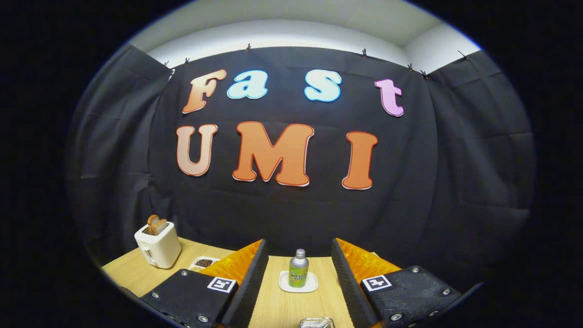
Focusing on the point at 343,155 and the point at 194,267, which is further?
the point at 343,155

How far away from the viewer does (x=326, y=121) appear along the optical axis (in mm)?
717

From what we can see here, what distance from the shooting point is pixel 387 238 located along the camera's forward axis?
0.68m

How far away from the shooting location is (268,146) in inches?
28.70

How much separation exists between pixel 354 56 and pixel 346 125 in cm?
56.8

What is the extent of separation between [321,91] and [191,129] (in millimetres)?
716

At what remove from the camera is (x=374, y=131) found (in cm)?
70.5

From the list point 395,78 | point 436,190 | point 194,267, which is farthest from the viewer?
point 395,78

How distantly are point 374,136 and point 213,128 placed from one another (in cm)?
79.7

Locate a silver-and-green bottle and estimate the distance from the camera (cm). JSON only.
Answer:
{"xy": [298, 269], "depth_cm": 38.5}

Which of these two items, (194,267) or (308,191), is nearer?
(194,267)

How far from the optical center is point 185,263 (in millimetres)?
438

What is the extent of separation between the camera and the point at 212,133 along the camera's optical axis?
2.457ft

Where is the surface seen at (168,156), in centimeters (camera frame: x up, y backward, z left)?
(6.9, -77.7, 73.8)

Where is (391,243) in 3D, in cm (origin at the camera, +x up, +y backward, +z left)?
(-49.7, -67.4, -55.4)

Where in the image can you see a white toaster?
(158, 244)

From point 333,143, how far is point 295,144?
17.0 centimetres

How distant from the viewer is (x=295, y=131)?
2.361 ft

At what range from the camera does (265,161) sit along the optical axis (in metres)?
0.73

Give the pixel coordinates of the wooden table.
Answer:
(276,312)
